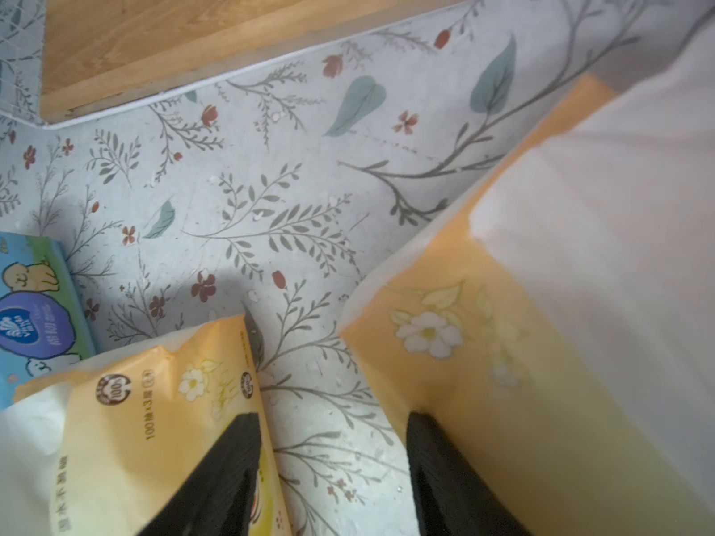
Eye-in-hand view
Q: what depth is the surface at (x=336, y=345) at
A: 14.4 centimetres.
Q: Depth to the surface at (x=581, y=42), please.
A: 12.7 centimetres.
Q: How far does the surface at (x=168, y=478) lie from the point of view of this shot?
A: 10.5 centimetres.
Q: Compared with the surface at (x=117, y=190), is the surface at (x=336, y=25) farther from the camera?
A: Nope.
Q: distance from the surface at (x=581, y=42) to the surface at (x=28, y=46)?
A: 39.1 centimetres.
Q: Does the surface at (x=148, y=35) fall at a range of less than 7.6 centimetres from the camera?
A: Nope.
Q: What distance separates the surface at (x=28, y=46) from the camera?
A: 22.6 centimetres.
